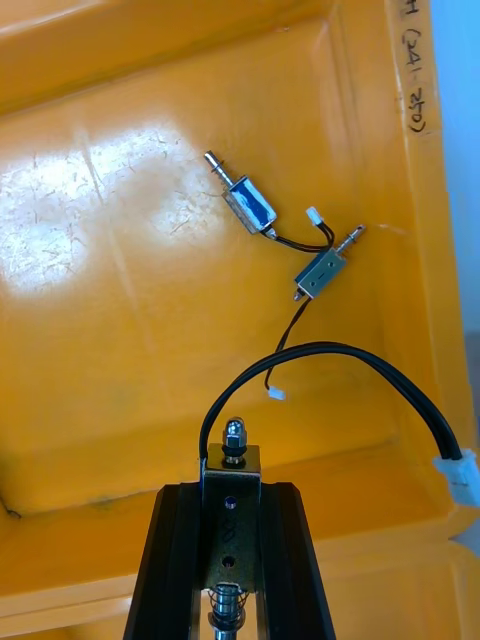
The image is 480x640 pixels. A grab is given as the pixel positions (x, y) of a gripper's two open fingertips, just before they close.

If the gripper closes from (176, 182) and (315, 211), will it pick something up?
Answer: No

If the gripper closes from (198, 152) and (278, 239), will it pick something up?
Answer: Yes

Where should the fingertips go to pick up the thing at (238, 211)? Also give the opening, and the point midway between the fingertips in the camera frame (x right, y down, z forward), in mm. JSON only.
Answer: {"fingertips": [[214, 218], [269, 173]], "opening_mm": 41, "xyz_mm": [7, -67, 231]}

